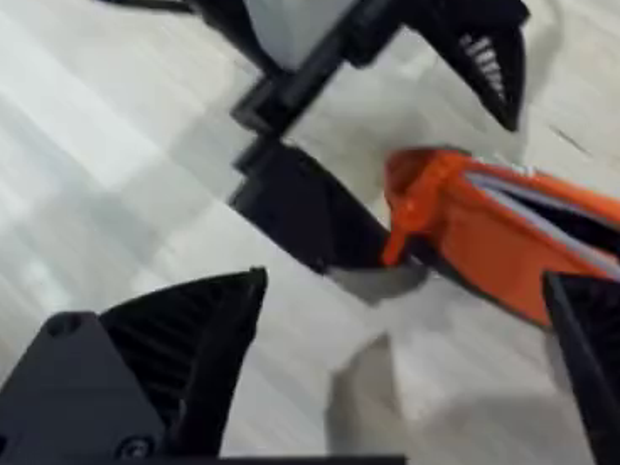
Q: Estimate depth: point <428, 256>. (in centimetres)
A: 39
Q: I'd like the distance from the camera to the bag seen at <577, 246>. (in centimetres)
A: 29
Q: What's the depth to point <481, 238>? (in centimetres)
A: 33
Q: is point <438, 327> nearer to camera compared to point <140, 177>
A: yep
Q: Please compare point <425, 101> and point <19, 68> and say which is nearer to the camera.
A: point <425, 101>
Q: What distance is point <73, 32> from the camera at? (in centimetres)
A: 51
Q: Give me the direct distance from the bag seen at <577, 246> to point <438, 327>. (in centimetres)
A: 12
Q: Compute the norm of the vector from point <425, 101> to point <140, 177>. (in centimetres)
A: 21
